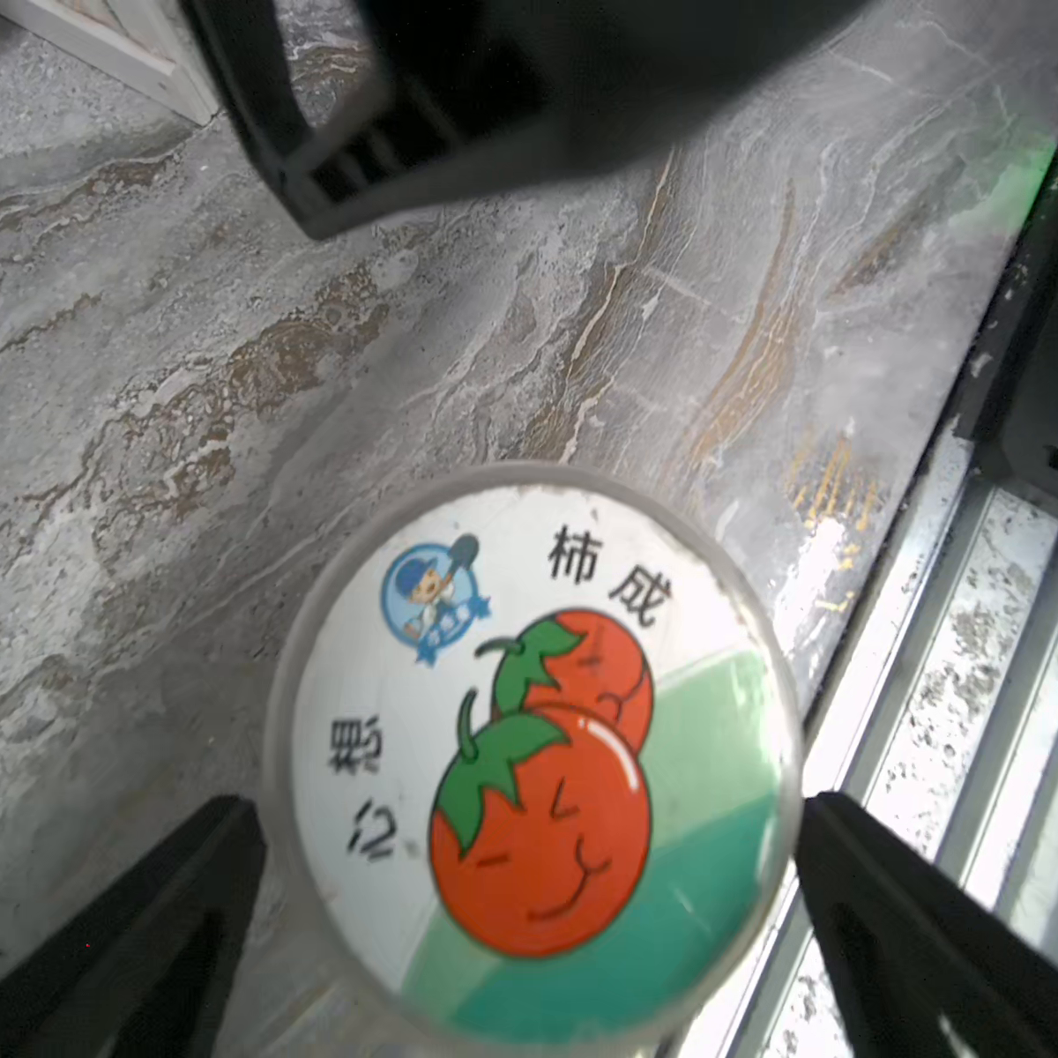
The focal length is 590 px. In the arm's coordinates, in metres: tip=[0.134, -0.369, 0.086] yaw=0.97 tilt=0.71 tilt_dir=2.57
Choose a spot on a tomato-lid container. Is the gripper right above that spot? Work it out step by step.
Tomato-lid container: pixel (532, 791)
Going straight down, the gripper lands at: (529, 831)
Error right in the image ≈ 0.000 m
Error up in the image ≈ 0.009 m
Image right, in the arm's axes = (cos(yaw), sin(yaw)) = (cos(0.97), sin(0.97)) = (0.565, 0.825)
Image up, in the arm's axes = (-sin(yaw), cos(yaw)) = (-0.825, 0.565)
Move = error right × image right + error up × image up = 0.000 × (0.565, 0.825) + 0.009 × (-0.825, 0.565) = (-0.007, 0.005) m
Target = tip + move = (0.134, -0.369) + (-0.007, 0.005) = (0.127, -0.364) m
Distance to move = √((-0.007)² + 0.005²) = 0.009 m
Lined up (within 0.02 m)? 0.009 < 0.02, so yes
